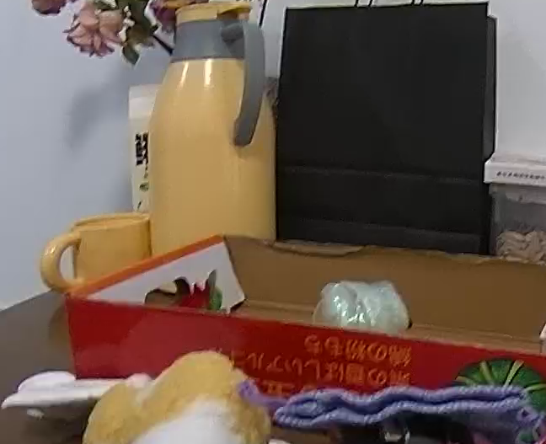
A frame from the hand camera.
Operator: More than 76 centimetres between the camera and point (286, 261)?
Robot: nope
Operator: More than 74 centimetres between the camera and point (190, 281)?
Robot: nope
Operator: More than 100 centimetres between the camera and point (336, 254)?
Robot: nope
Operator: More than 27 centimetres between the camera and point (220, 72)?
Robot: yep
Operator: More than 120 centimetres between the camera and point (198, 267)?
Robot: nope
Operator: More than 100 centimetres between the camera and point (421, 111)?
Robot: nope
